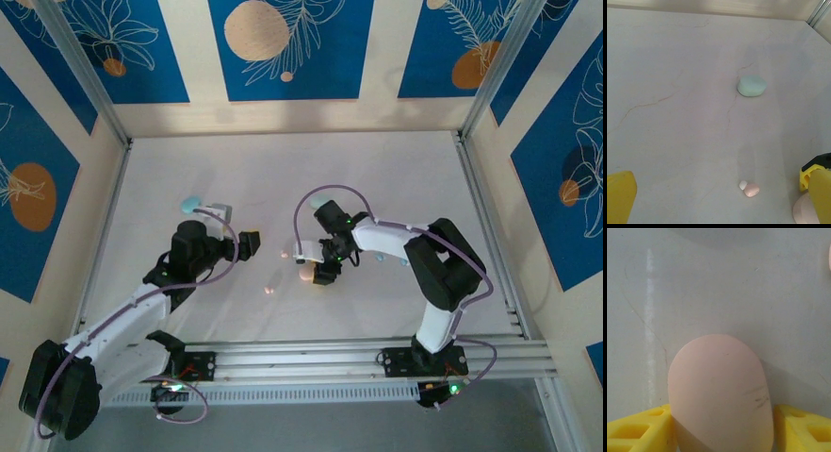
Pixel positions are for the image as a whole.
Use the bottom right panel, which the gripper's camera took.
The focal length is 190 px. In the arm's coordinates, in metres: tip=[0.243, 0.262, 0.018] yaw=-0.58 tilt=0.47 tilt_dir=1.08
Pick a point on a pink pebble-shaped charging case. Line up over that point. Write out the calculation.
Pink pebble-shaped charging case: at (720, 398)
Spot straight below the gripper: (726, 412)
Gap right in the picture ≈ -0.002 m
Gap up in the picture ≈ 0.014 m
Picture right, in the arm's axes = (cos(yaw), sin(yaw)) = (cos(-0.58), sin(-0.58)) = (0.836, -0.548)
Picture up, in the arm's axes = (-sin(yaw), cos(yaw)) = (0.548, 0.836)
Move = gap right × picture right + gap up × picture up = -0.002 × (0.836, -0.548) + 0.014 × (0.548, 0.836) = (0.006, 0.013) m
Goal = tip + move = (0.243, 0.262) + (0.006, 0.013) = (0.249, 0.275) m
Distance to move = √(0.006² + 0.013²) = 0.014 m
Already lined up (within 0.02 m)? 0.014 < 0.02, so yes
